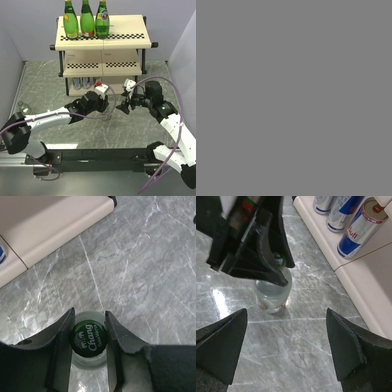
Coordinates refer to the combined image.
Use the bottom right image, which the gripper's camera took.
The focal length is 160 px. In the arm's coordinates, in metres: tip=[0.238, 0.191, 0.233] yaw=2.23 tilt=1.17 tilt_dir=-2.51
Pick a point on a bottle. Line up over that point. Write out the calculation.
Bottle: at (272, 294)
Going straight down, the gripper lands at: (281, 330)
Gap right in the picture ≈ -0.018 m
Gap up in the picture ≈ 0.045 m
Picture right, in the arm's axes = (cos(yaw), sin(yaw)) = (cos(2.23), sin(2.23)) = (-0.612, 0.790)
Picture up, in the arm's axes = (-sin(yaw), cos(yaw)) = (-0.790, -0.612)
Move = gap right × picture right + gap up × picture up = -0.018 × (-0.612, 0.790) + 0.045 × (-0.790, -0.612) = (-0.025, -0.042) m
Goal = tip + move = (0.238, 0.191) + (-0.025, -0.042) = (0.213, 0.149) m
Length of the move = √((-0.025)² + (-0.042)²) = 0.049 m
Lined up before moving (within 0.02 m)? 0.049 ≥ 0.02, so no
